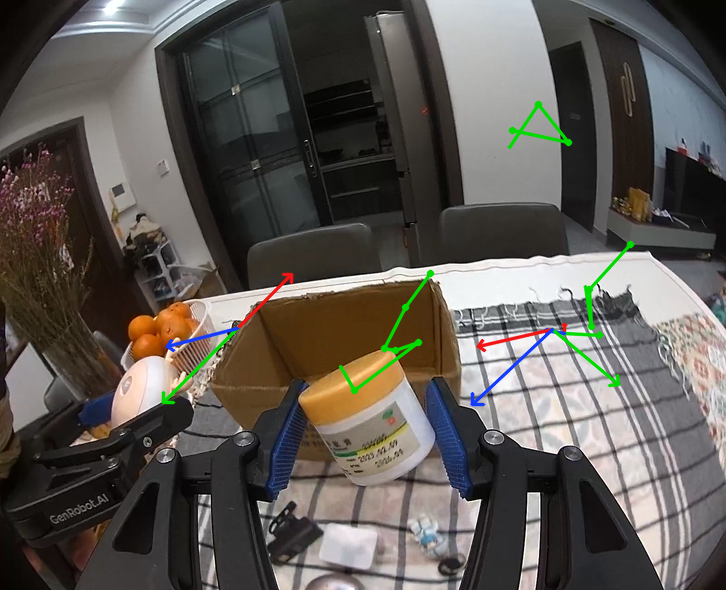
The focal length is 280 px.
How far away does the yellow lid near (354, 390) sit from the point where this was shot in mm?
88
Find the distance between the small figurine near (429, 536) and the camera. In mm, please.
196
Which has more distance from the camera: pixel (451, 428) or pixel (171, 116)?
pixel (171, 116)
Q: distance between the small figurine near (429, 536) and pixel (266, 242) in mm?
737
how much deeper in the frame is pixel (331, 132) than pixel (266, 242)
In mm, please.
2259
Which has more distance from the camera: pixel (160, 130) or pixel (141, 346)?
pixel (160, 130)
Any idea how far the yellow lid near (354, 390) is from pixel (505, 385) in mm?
324
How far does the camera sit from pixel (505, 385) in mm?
339
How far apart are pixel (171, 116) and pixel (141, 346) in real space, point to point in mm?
1568
